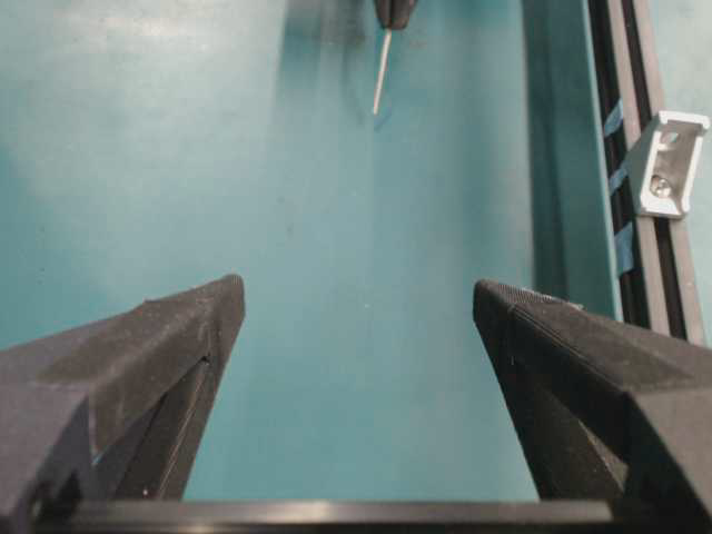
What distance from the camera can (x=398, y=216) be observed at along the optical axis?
0.967ft

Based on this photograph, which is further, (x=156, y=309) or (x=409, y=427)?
(x=409, y=427)

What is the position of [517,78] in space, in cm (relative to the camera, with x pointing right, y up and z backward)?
(8.3, 8.8, -33.9)

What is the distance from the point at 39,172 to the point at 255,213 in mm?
89

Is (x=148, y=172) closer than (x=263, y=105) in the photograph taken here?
Yes

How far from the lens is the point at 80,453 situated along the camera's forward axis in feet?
0.289

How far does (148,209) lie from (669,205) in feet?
0.658

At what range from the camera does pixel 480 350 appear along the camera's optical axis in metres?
0.270

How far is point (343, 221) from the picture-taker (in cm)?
29.1

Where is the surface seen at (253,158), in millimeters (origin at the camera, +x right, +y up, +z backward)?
(-39, 44, -301)

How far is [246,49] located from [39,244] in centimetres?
13.1

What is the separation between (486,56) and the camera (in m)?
0.344

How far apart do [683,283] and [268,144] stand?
17.3 cm

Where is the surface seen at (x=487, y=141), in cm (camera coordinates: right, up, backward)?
(6.5, 5.4, -31.9)

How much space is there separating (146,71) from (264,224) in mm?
95

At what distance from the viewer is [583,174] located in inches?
12.41

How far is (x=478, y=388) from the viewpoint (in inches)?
10.34

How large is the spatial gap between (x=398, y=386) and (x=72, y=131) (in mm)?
172

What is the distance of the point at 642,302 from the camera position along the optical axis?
24.9 centimetres

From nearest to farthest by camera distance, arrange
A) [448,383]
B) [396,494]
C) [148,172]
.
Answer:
[396,494] → [448,383] → [148,172]

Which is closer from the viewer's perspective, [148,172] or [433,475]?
[433,475]

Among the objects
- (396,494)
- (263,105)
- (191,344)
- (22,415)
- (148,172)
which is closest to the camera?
(22,415)

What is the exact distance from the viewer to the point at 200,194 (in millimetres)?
290
